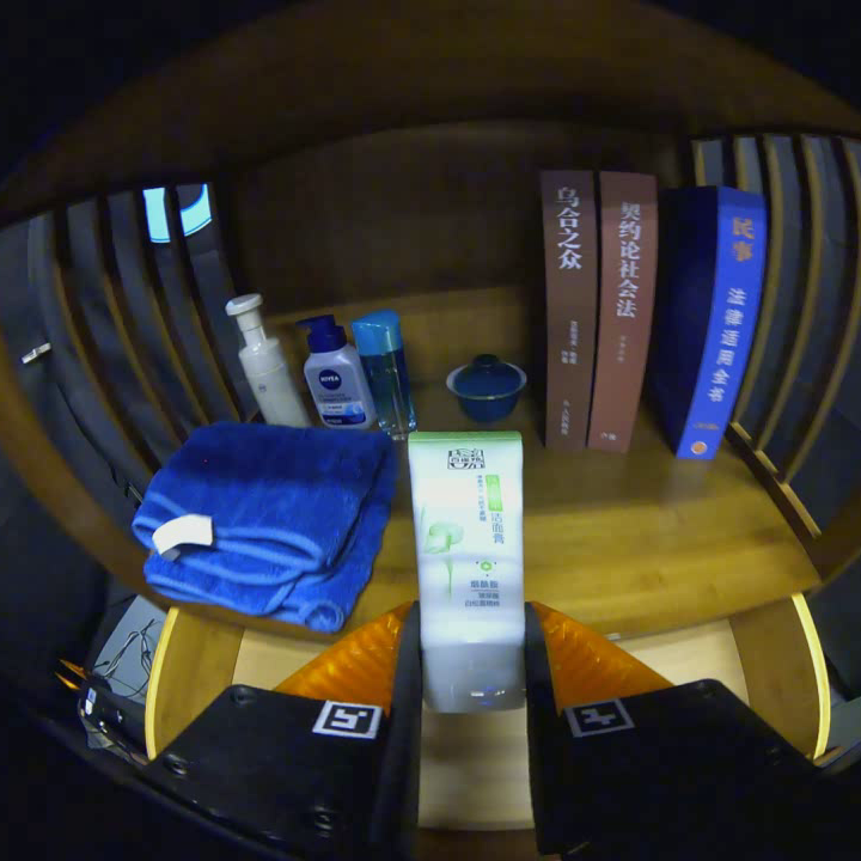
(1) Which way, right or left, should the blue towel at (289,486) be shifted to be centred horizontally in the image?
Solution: right
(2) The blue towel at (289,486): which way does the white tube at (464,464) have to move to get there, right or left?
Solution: left
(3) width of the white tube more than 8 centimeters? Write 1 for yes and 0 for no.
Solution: 0
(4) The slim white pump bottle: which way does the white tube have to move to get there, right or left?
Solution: left
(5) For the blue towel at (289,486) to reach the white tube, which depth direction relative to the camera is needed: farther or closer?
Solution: closer
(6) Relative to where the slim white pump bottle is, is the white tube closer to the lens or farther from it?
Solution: closer
